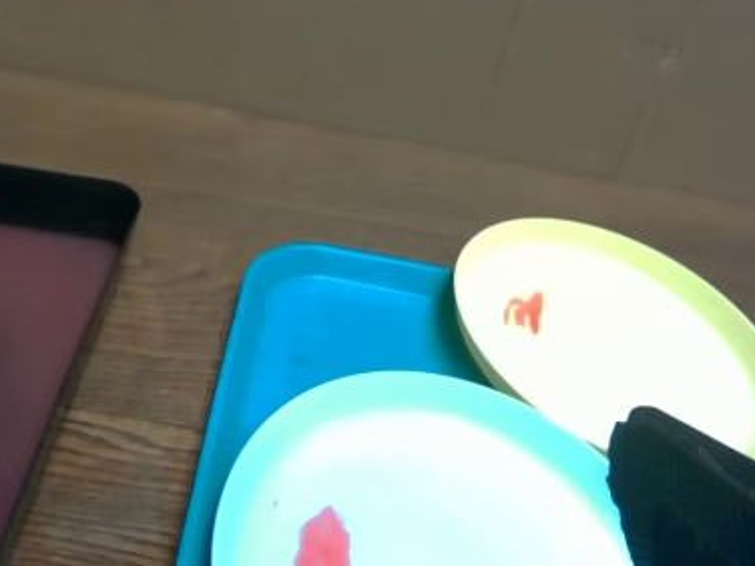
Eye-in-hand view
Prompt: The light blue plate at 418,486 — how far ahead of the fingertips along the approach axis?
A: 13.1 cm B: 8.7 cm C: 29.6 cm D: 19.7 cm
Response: A: 13.1 cm

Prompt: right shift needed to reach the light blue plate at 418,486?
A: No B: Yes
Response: B: Yes

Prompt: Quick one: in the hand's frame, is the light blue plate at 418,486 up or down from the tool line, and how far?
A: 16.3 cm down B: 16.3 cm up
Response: A: 16.3 cm down

